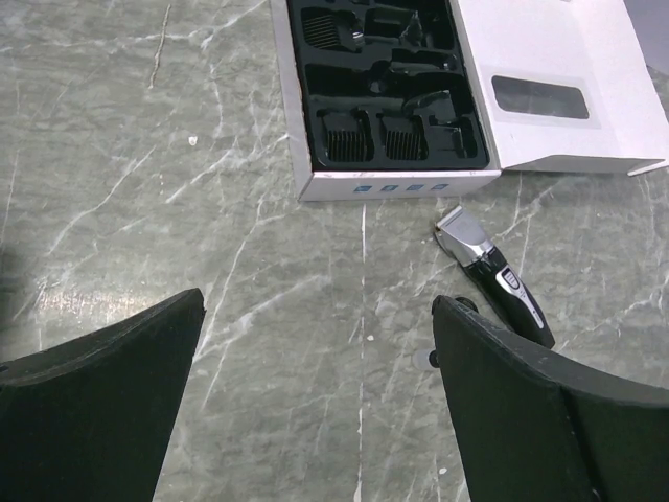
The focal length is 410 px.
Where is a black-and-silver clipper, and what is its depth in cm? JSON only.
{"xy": [461, 235], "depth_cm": 42.2}
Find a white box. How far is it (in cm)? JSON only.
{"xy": [556, 47], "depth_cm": 51.8}
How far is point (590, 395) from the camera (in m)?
0.062
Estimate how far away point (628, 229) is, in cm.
54.8
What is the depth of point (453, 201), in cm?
47.1
